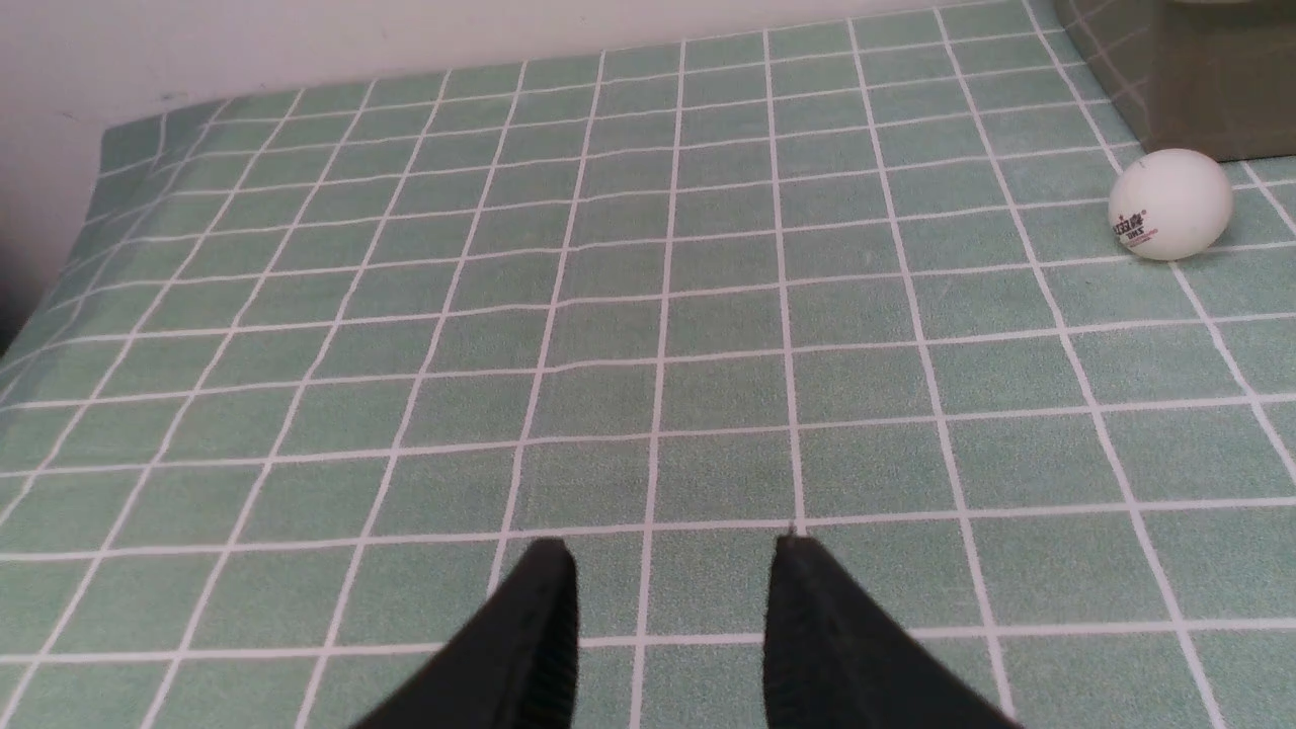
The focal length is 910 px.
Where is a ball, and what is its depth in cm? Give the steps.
Position in the image: (1171, 193)
Endpoints: (1153, 152), (1187, 256)
Size in pixels = √((1187 − 1153)² + (256 − 152)²) = 109 px
Actual size ≈ 4.1 cm
Depth = focal length × actual size ÷ size in pixels = 910 × 4.1 ÷ 109 = 34.2 cm
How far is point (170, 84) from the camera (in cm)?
57.5
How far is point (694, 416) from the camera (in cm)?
32.4
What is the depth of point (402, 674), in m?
0.262
